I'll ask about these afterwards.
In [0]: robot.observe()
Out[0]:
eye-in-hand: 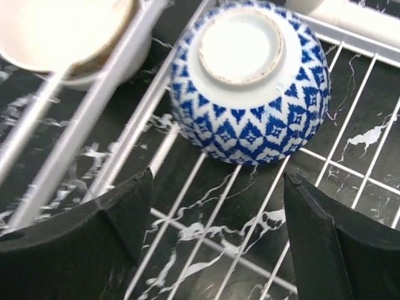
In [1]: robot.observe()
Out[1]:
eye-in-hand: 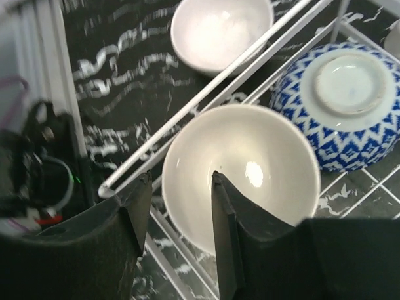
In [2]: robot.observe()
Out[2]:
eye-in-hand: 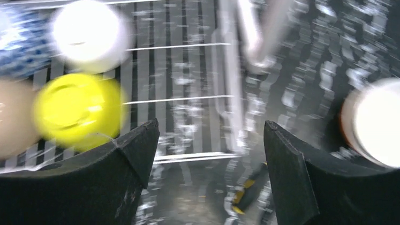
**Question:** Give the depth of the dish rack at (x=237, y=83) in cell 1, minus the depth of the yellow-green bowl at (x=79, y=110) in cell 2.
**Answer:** -60 millimeters

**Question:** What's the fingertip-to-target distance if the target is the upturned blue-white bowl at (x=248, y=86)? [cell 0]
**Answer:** 59 millimeters

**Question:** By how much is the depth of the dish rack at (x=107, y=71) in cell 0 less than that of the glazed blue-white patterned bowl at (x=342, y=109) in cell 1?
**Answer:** 30 millimeters

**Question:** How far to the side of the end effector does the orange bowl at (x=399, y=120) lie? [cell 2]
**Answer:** 251 millimeters to the right

